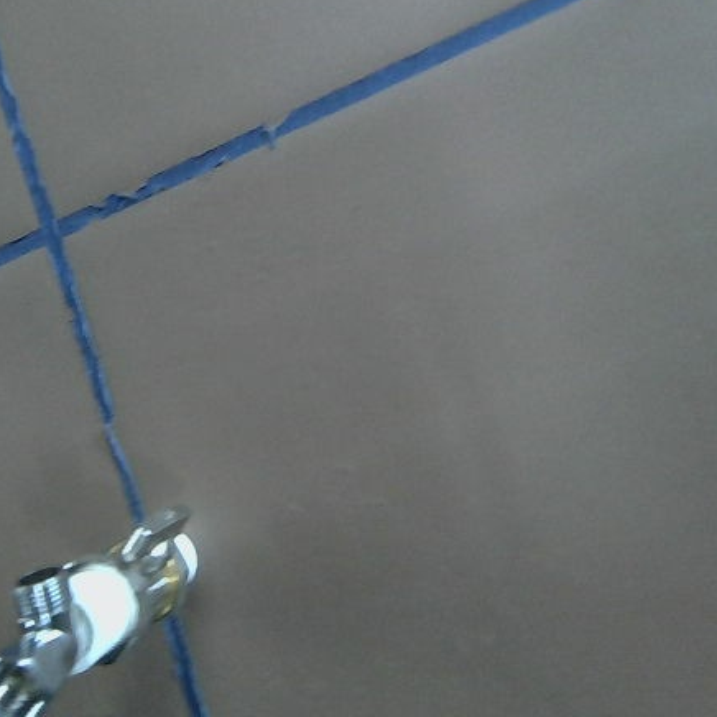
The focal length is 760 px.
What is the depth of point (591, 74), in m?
0.337
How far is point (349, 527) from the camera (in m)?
0.355
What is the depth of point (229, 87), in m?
0.379
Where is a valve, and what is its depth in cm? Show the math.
Position in the image: (83, 610)
Endpoints: (52, 567), (118, 655)
Span in pixels = sqrt((118 - 52)^2 + (655 - 567)^2) = 110 px
Physical span ≈ 4.1 cm
Distance = focal length * physical span / span in pixels = 760 * 4.1 / 110 = 28.3 cm
